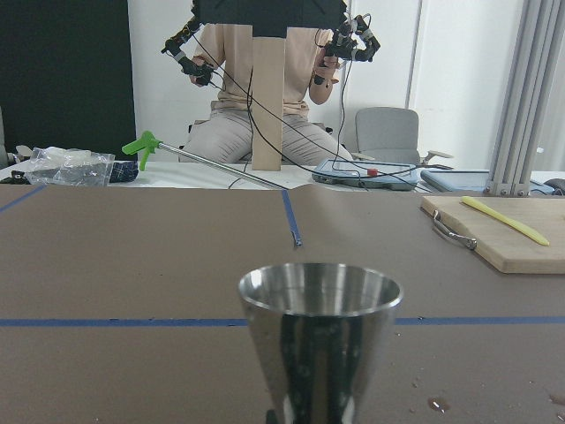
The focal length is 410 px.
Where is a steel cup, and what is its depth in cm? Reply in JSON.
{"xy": [320, 318], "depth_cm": 17.0}
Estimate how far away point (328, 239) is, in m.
0.510
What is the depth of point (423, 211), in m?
0.633
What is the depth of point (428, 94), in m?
2.633
